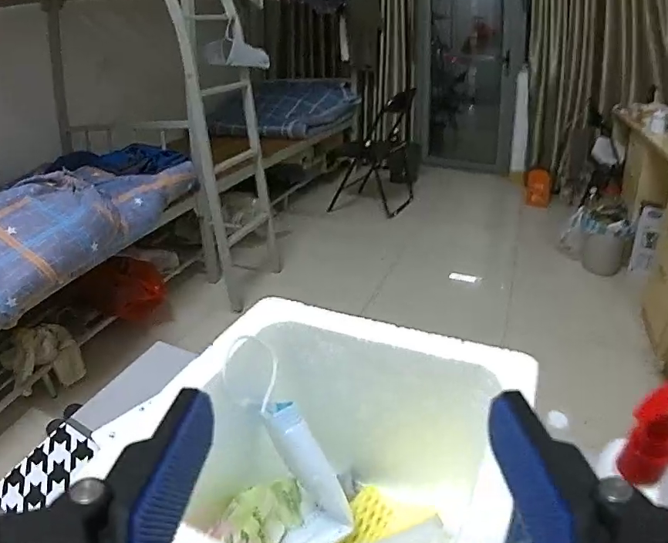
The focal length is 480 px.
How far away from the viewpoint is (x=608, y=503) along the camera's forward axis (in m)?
0.065

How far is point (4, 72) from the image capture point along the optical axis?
177.0 centimetres

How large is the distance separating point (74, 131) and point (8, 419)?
154.7 cm

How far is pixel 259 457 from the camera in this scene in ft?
0.948

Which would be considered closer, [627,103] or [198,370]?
[198,370]

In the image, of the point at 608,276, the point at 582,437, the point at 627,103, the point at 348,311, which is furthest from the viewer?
the point at 627,103

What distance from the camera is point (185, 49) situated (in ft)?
5.011

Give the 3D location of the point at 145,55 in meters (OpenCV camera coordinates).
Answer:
(-1.222, -1.380, 2.645)

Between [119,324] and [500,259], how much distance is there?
6.170 feet

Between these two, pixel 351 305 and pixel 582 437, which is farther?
pixel 351 305

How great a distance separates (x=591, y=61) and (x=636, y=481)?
3.555 meters

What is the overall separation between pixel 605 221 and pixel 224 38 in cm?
200.3

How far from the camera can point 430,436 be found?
0.275 m

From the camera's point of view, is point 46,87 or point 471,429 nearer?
point 471,429

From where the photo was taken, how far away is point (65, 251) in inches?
45.50

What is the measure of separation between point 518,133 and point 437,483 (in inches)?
143.37

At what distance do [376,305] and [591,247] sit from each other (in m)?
1.175

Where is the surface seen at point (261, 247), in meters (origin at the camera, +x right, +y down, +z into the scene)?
(-0.392, -0.126, 2.524)

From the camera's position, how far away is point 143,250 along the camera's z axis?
2154mm

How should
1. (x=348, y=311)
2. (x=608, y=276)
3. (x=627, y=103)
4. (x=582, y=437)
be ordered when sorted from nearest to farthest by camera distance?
(x=582, y=437) → (x=348, y=311) → (x=608, y=276) → (x=627, y=103)

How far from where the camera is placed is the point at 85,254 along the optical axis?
122.7 centimetres

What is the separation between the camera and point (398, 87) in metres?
3.517

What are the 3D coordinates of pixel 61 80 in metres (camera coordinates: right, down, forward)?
(-1.486, -1.029, 2.105)
